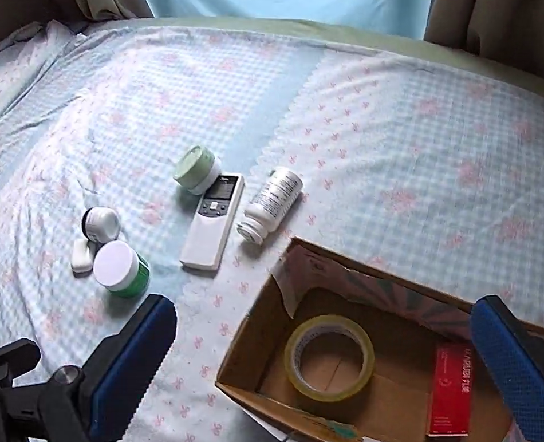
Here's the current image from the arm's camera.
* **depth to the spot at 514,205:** 42 cm
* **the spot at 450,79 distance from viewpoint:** 56 cm
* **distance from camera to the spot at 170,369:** 42 cm
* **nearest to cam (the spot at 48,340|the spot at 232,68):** the spot at 48,340
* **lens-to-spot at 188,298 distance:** 46 cm
